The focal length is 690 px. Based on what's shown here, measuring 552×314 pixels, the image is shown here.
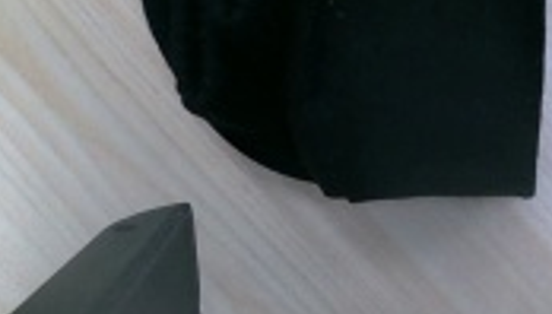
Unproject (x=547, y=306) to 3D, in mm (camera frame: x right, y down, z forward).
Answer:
(68, 37, 162)

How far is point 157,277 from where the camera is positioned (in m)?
0.088

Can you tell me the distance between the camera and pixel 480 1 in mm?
134

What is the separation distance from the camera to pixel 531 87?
13.9cm

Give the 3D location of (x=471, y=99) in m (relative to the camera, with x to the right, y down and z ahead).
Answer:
(0.040, -0.012, 0.136)

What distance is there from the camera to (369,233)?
17.0 cm

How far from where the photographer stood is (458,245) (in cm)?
16.6

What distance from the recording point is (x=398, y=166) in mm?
138

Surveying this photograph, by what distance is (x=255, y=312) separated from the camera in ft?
0.570

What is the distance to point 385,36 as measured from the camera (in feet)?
0.443

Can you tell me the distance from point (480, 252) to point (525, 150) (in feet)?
0.119

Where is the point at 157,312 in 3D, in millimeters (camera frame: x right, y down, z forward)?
(-14, 19, 87)

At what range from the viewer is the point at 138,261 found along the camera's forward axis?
0.279 ft

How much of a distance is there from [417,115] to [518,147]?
0.91 inches

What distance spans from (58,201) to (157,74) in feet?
0.131

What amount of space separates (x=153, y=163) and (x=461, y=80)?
8.1cm

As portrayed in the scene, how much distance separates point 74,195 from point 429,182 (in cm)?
9.1

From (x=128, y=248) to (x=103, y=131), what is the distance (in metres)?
0.097
